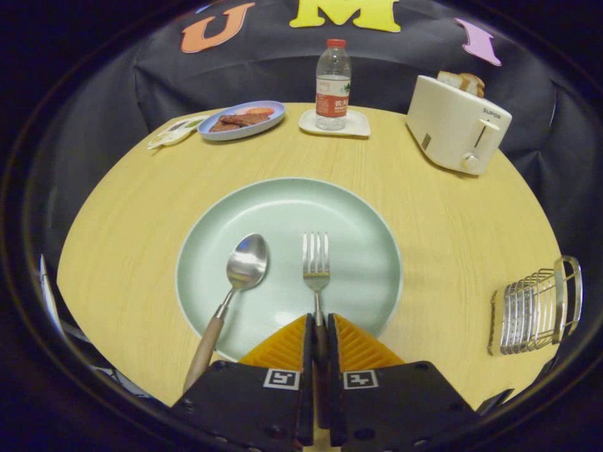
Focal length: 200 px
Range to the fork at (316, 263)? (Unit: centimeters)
18.1 cm
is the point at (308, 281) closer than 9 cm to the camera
No
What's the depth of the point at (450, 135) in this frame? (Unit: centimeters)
21.6 cm
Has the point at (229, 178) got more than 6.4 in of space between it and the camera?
Yes
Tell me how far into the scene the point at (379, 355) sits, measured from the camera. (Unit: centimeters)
7.7 cm
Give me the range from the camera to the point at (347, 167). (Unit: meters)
0.282 m
